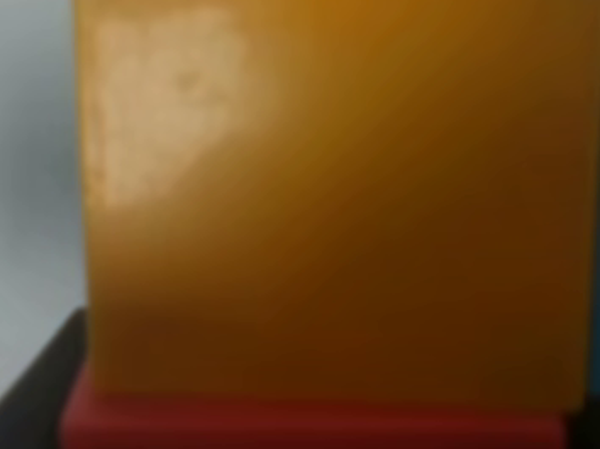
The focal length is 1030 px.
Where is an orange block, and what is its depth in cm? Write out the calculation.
Position in the image: (343, 102)
Edges: (82, 152), (599, 152)
Size in the image = 599 - 82 = 517 px
True size ≈ 4.0 cm
Depth = focal length · true size / size in the image = 1030 · 4.0 / 517 = 8.0 cm
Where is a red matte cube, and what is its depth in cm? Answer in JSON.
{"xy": [127, 446], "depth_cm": 8.4}
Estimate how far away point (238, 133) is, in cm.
8.1
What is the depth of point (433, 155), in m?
0.080
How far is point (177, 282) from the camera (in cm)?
8.4
